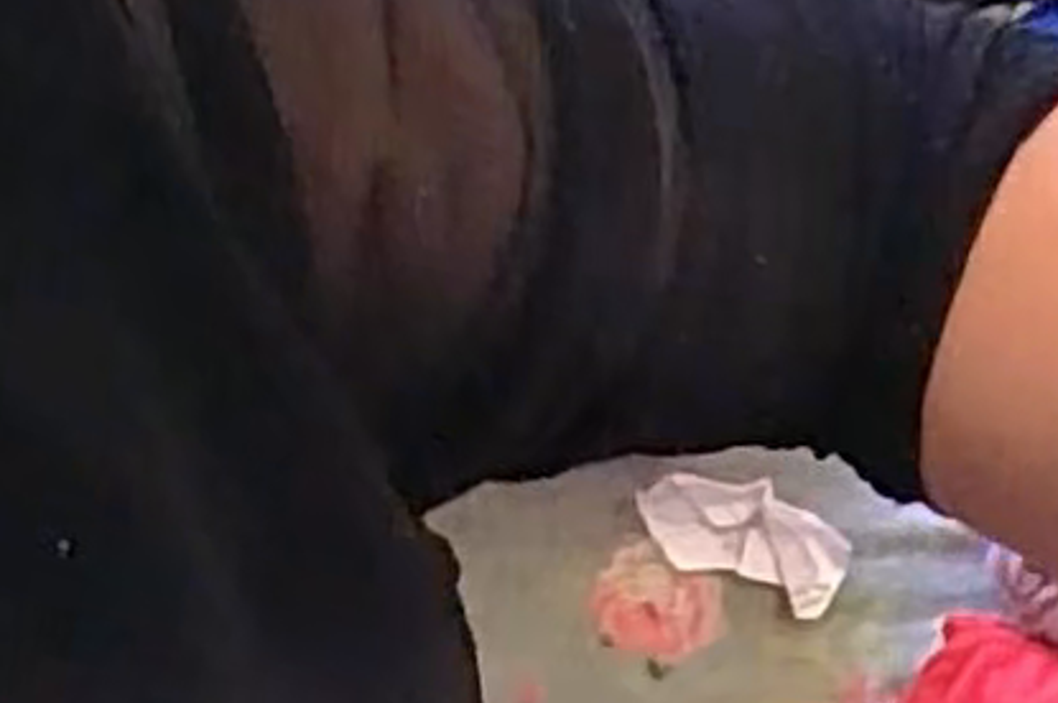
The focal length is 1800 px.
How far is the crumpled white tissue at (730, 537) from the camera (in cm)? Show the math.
Opposite edges: (638, 493), (847, 577)
Actual size ≈ 8.1 cm
Size in pixels = sqrt((847 - 638)^2 + (577 - 493)^2) = 225 px
Depth = focal length * actual size / size in pixels = 1800 * 8.1 / 225 = 64.8 cm
